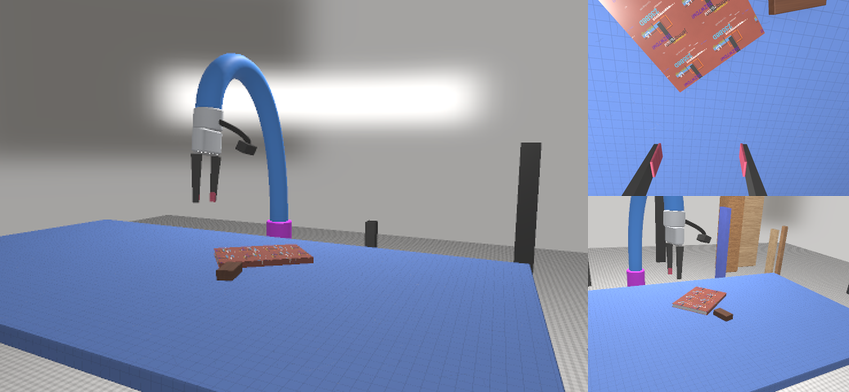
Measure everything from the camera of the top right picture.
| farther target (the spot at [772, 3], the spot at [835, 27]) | spot at [835, 27] |
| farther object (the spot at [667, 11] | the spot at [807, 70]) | spot at [807, 70] |
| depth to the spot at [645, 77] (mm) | 256 |
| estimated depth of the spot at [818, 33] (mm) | 253 |
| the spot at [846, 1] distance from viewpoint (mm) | 237 |
